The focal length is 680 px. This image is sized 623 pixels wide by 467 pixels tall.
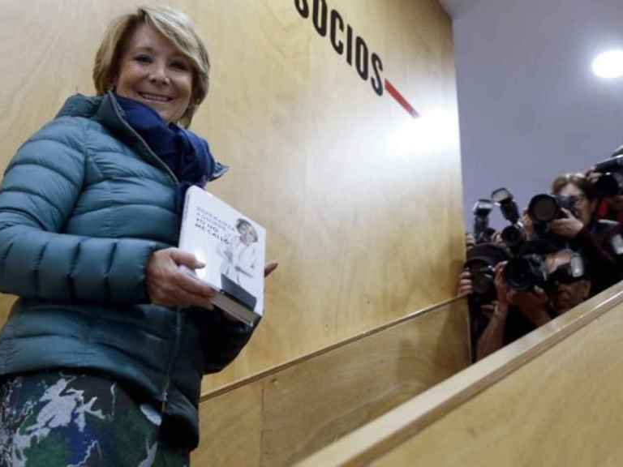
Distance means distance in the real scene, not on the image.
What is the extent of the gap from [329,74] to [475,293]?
111cm

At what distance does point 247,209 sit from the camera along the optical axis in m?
1.66

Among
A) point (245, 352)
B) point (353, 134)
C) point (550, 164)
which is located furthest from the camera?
point (550, 164)

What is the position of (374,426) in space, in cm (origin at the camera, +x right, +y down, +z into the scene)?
(7, 21, 74)

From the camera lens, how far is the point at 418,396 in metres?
0.85

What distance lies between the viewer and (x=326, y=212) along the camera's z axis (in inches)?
78.2

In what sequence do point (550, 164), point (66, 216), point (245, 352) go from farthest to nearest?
point (550, 164)
point (245, 352)
point (66, 216)

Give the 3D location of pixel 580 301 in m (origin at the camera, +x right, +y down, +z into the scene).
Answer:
(0.87, 0.22, 2.23)

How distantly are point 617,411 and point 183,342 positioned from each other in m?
0.81

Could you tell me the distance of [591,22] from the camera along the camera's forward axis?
12.1 ft

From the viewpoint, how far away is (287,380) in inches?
65.6

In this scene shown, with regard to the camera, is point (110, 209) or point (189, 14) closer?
point (110, 209)

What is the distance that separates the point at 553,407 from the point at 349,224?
43.8 inches

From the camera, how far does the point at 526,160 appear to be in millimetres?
4953

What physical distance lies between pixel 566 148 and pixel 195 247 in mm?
4591

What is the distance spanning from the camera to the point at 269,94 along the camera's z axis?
1.85 metres

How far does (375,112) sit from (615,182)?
89 centimetres

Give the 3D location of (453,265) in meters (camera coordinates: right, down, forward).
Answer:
(0.57, 0.13, 2.74)

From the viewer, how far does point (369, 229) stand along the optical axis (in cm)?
220

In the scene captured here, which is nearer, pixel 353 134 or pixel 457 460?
pixel 457 460

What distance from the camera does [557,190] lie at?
2.55m

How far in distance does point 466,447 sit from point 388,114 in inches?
70.6

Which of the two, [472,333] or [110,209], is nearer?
[110,209]
